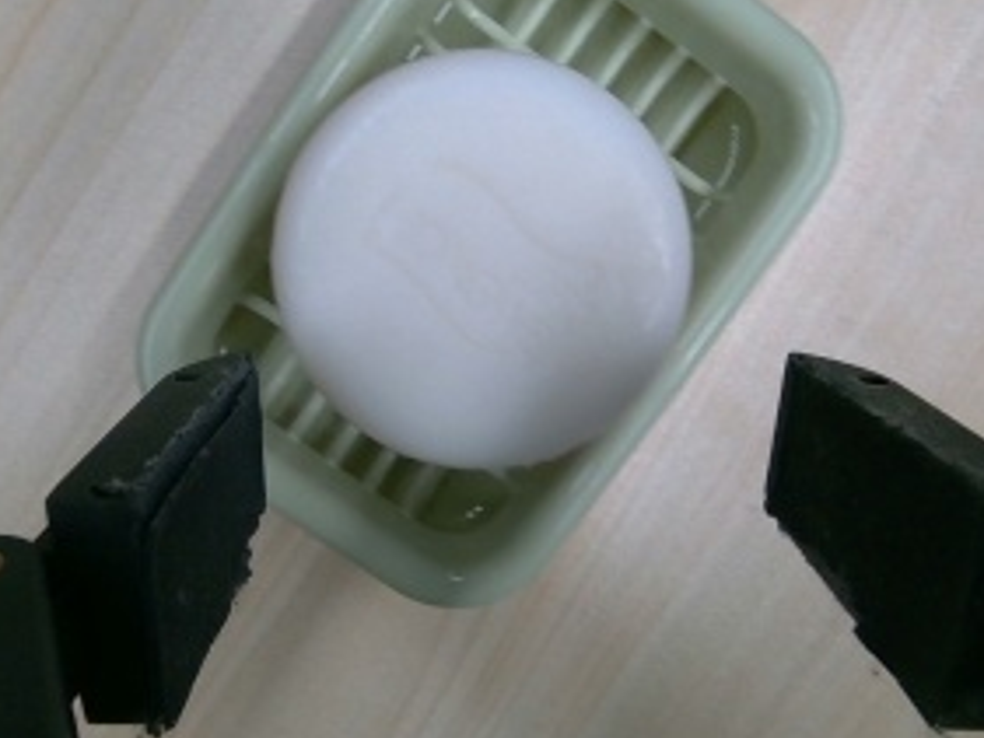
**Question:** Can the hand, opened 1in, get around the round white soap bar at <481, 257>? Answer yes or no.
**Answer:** no

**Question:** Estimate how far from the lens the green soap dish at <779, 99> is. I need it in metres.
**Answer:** around 0.134m

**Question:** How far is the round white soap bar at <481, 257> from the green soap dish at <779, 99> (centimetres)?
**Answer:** around 6.4cm

